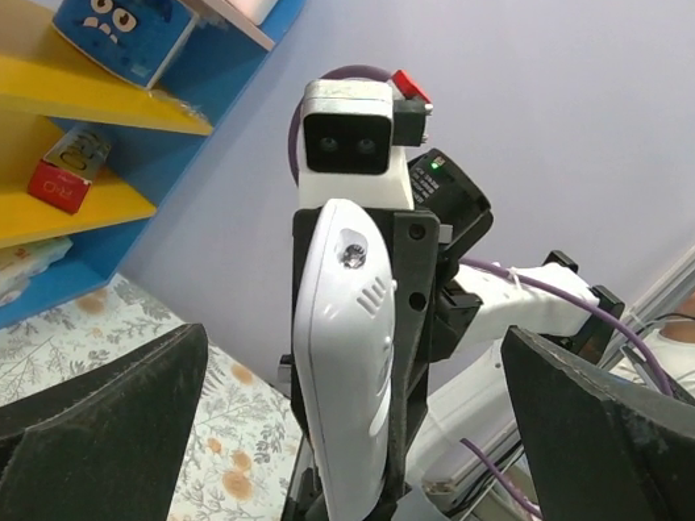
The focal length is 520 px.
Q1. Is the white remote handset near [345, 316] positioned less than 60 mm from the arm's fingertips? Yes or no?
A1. yes

